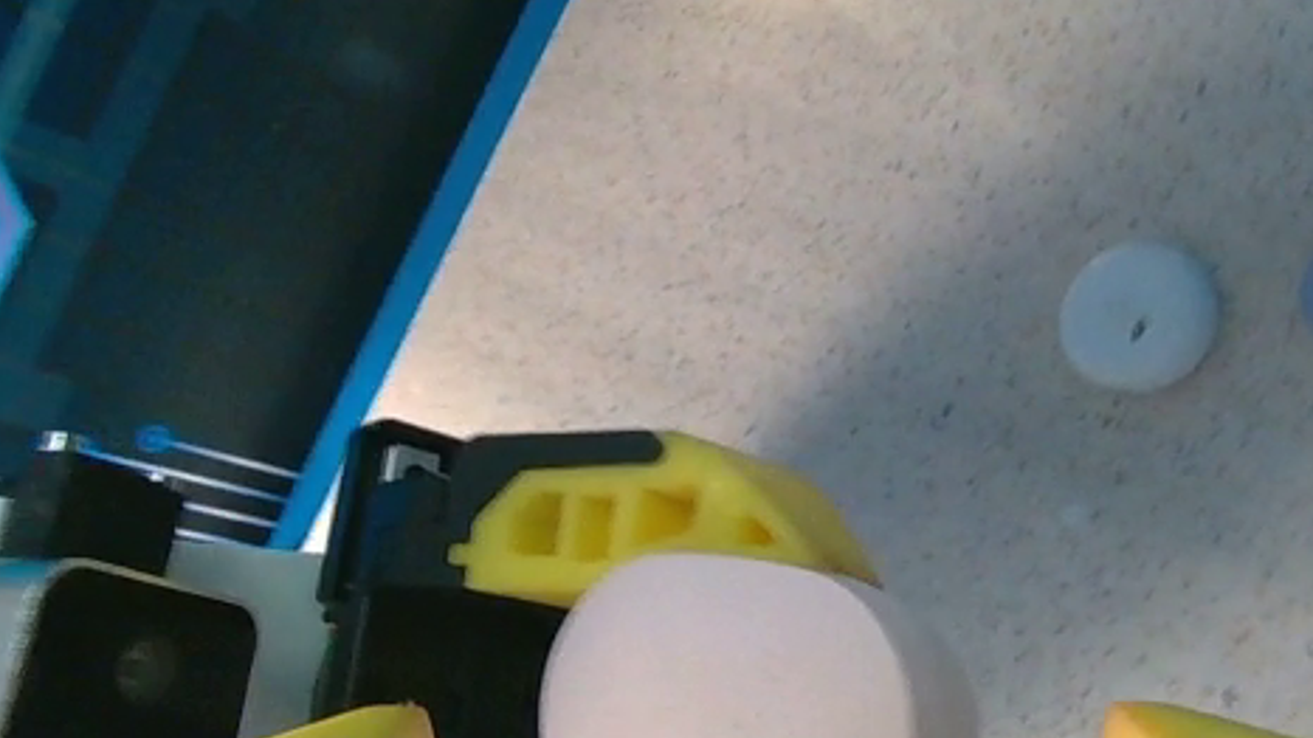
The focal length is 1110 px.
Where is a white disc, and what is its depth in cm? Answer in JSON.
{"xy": [1142, 314], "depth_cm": 34.2}
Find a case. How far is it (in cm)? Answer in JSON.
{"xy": [745, 722], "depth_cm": 13.1}
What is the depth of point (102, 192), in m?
0.618
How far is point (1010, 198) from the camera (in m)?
0.415
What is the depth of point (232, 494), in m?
0.717
